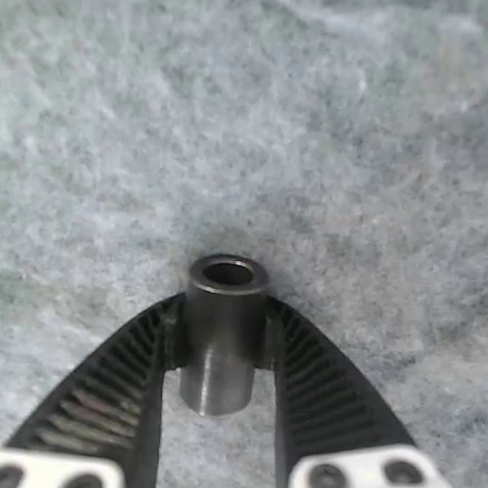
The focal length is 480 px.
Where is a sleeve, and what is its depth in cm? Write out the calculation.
Position in the image: (220, 350)
Edges: (225, 255), (225, 413)
Apparent size = 413 - 255 = 158 px
True size ≈ 3.7 cm
Distance from the camera = focal length · true size / apparent size = 480 · 3.7 / 158 = 11.2 cm
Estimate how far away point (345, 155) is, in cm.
10.4
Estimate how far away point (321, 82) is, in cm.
9.9
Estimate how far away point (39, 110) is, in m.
0.100
